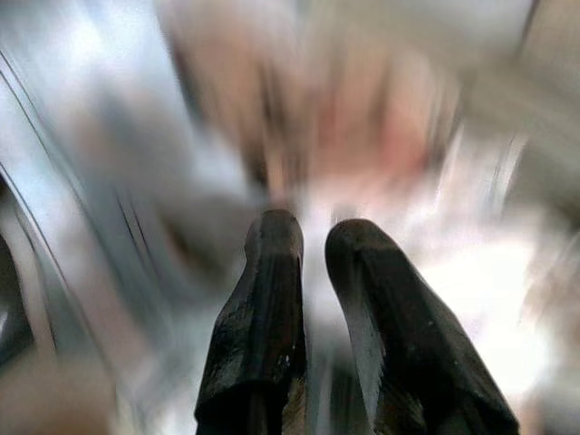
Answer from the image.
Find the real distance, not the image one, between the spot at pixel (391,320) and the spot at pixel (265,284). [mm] 23
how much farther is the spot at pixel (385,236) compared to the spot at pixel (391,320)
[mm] 25
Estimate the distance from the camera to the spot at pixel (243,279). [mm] 74
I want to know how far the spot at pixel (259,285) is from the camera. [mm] 68
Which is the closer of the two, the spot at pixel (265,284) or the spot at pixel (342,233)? spot at pixel (265,284)
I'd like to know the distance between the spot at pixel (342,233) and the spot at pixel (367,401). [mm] 37
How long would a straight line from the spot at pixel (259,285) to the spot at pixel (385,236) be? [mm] 36
